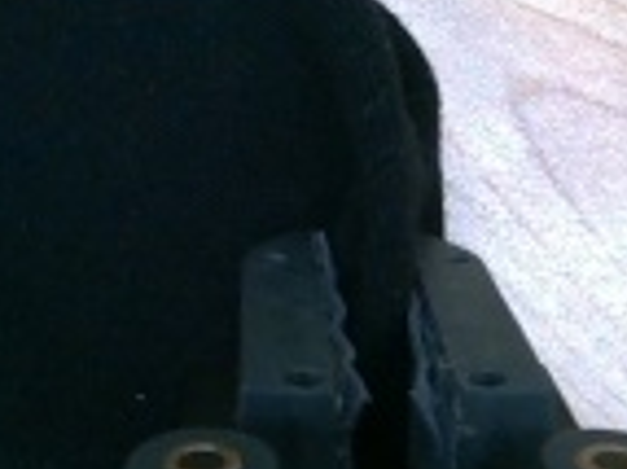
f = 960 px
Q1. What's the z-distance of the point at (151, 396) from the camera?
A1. 10.2 cm

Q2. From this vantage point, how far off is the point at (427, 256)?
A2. 9.5 cm

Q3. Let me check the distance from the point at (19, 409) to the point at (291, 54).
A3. 5.0 cm

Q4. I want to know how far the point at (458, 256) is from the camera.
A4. 9.5 cm

